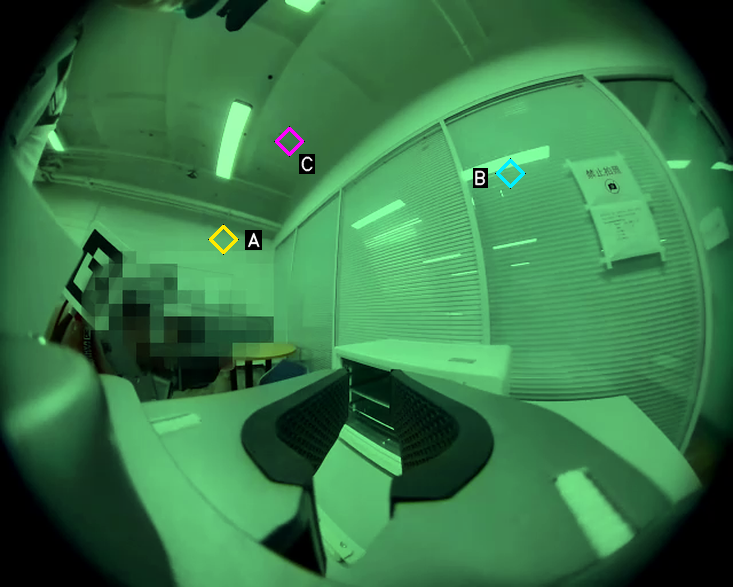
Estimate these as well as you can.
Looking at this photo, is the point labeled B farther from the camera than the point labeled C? No
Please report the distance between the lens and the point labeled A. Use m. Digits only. 2.51
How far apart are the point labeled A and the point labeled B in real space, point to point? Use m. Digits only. 3.78
